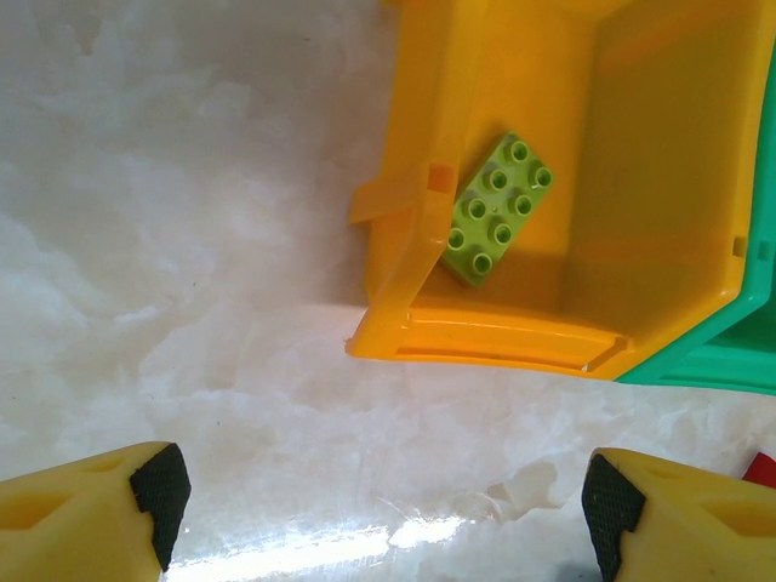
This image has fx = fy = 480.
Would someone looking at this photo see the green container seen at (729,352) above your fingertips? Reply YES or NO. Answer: YES
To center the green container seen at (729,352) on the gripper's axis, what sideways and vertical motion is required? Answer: Right: 0.153 metres and down: 0.043 metres
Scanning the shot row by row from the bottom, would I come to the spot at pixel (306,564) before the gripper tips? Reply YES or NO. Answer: YES
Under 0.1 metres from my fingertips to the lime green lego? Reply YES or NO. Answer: NO
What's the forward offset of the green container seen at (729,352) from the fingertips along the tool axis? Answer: 0.109 metres
